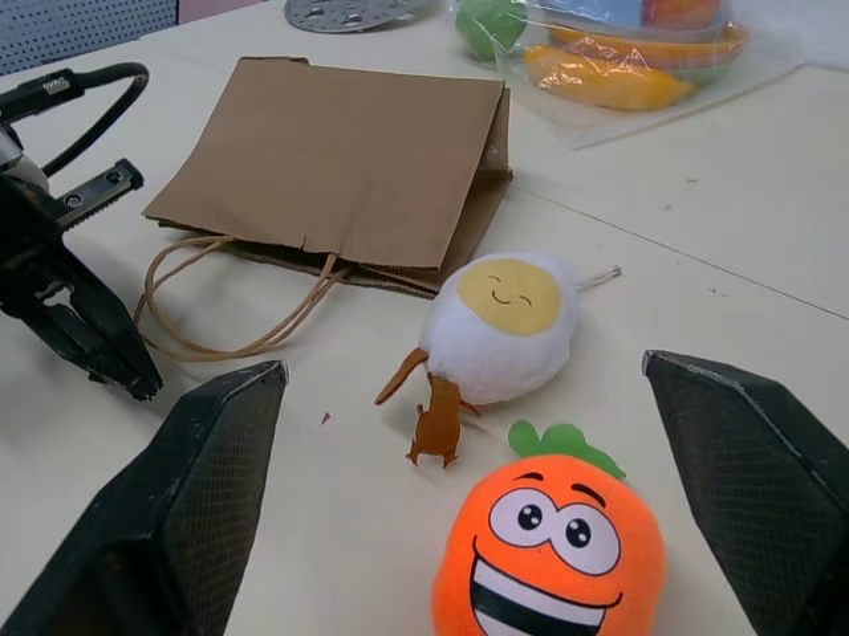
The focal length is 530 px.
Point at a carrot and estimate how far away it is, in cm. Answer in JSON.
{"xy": [552, 550], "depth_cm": 15.4}
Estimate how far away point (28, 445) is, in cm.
24.1
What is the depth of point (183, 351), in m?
0.274
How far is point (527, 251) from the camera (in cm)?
33.2
